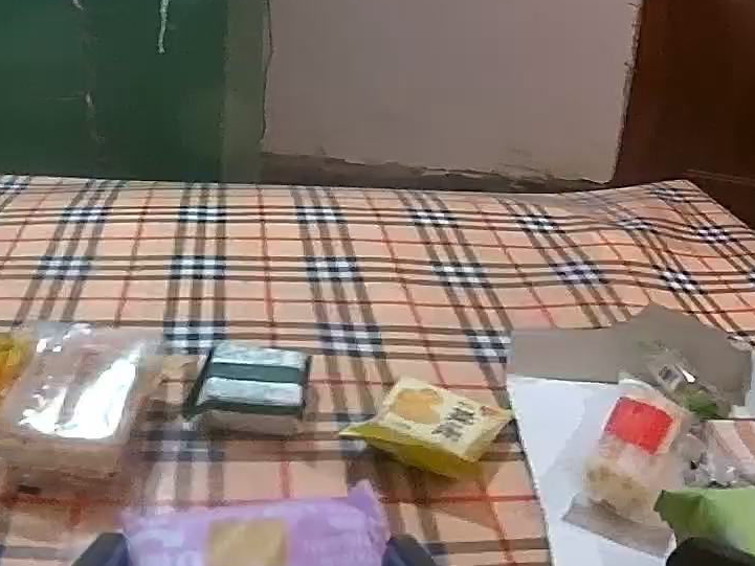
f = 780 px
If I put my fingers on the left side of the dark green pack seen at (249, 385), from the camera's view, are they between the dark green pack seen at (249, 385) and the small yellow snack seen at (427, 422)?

no

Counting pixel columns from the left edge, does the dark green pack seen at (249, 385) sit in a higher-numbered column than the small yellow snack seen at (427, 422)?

no

